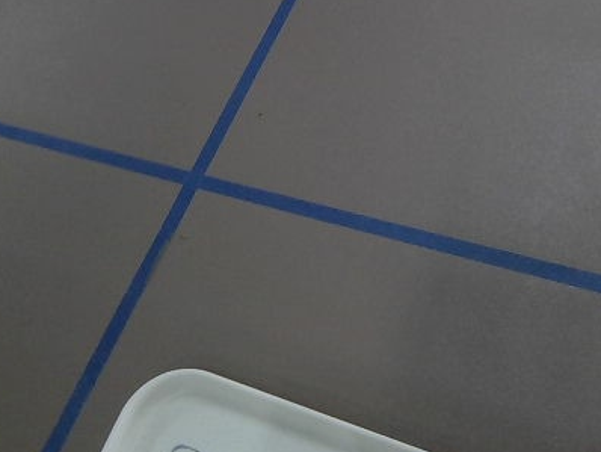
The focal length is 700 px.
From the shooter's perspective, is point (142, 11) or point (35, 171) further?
point (142, 11)

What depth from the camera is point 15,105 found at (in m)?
0.517

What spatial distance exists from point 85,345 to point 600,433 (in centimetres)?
28.3

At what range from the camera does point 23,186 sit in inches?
18.81

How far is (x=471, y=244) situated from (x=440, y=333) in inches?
2.19

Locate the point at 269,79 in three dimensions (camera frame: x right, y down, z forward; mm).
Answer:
(-21, -101, 482)

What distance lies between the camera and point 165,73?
0.503 metres

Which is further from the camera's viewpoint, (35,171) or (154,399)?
(35,171)

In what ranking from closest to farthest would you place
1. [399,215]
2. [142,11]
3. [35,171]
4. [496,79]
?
1. [399,215]
2. [496,79]
3. [35,171]
4. [142,11]

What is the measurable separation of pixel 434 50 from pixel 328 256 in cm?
16.5

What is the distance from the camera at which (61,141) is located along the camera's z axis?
491 mm

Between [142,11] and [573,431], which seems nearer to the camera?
[573,431]

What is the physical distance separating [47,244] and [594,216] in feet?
1.093

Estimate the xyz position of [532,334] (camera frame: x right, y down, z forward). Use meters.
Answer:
(0.121, 0.057, 0.362)

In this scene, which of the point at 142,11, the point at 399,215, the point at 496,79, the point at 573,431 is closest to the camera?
the point at 573,431

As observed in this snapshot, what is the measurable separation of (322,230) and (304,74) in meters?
0.123

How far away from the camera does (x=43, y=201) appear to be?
0.468 m

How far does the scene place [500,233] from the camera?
39.3 cm

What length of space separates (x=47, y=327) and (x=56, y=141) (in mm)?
140

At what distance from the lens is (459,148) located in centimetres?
42.5

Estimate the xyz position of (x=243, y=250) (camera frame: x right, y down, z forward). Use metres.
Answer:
(-0.034, 0.015, 0.421)

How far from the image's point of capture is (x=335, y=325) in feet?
1.266

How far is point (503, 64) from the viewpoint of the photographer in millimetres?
449
